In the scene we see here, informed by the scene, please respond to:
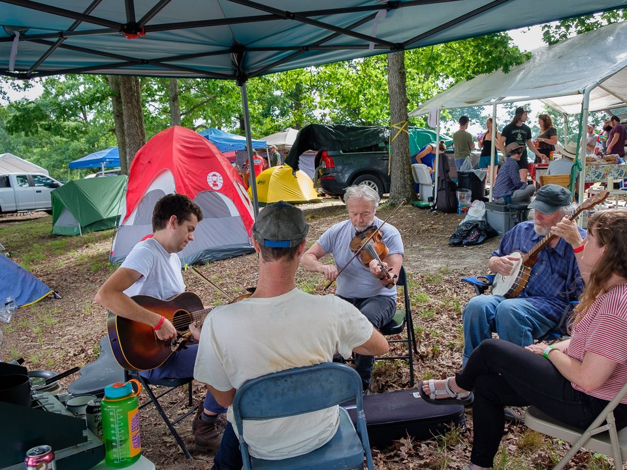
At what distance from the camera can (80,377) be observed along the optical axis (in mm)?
2727

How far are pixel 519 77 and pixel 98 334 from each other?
7654mm

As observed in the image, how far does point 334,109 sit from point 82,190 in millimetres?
15268

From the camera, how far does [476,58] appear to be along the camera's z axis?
949 cm

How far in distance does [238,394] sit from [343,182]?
9888mm

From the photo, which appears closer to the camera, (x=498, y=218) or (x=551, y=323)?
(x=551, y=323)

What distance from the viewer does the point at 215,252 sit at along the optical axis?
7.26 meters

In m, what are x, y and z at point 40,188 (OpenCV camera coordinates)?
(-9.39, -1.58, 16.31)

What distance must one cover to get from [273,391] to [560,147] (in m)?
9.02

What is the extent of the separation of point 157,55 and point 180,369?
8.49ft

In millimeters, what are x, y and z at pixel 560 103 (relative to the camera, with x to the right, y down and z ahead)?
(6197, -3309, 11913)

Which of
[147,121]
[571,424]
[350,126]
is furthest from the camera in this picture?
[147,121]

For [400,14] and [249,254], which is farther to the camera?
[249,254]

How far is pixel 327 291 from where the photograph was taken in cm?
544

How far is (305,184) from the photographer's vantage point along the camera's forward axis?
13453mm

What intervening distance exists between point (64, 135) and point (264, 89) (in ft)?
29.0

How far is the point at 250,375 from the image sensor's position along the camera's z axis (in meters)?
1.64

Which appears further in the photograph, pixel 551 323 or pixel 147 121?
pixel 147 121

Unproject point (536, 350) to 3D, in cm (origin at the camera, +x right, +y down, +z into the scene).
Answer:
(104, 54, 220)

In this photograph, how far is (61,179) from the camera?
43909 millimetres

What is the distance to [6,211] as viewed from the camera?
15.8 meters

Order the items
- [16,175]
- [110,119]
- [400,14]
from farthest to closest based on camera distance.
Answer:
[110,119] → [16,175] → [400,14]

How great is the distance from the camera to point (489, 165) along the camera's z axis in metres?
9.26
